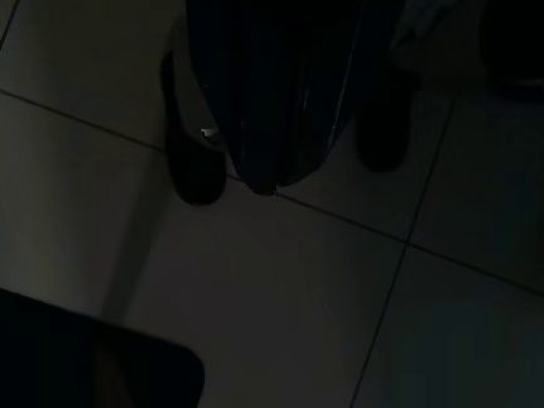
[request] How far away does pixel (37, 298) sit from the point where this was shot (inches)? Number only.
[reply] 23.8
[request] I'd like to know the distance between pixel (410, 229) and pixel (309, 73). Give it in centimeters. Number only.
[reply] 64.8
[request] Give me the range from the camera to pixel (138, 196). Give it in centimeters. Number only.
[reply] 63.4
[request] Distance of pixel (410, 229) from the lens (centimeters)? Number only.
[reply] 69.5
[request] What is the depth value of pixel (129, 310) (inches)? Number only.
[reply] 24.7
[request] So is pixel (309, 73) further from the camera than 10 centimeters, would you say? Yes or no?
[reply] No.
